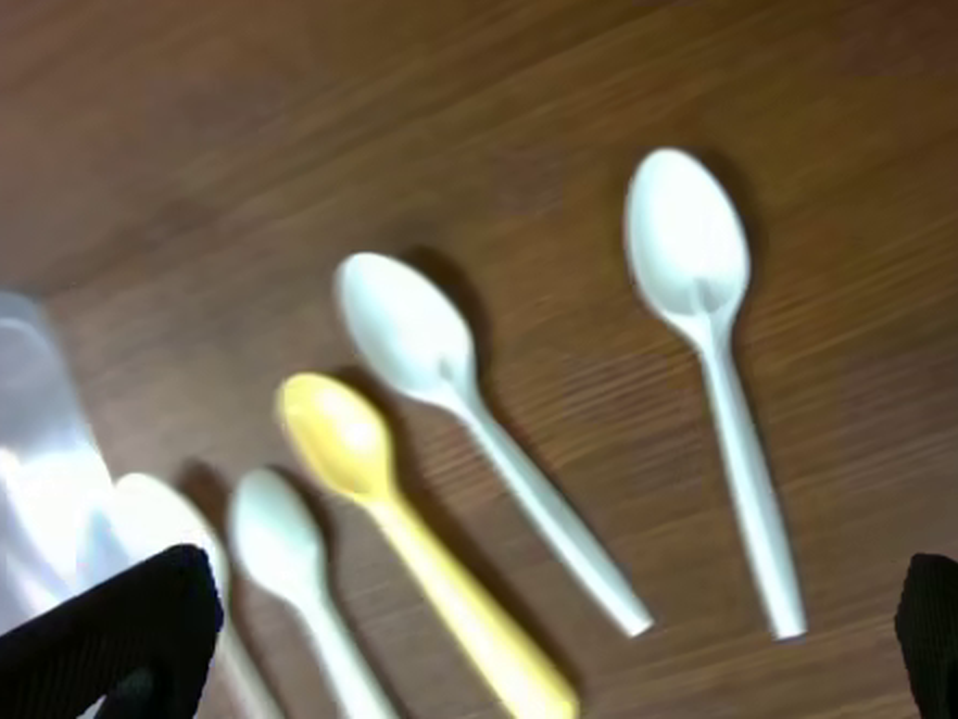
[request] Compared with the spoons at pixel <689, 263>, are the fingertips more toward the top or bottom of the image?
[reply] bottom
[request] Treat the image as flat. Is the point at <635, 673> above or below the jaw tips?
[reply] below
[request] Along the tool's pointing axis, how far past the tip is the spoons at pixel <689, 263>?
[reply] 15.8 centimeters
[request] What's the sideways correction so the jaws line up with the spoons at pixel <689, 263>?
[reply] 4.5 centimeters right
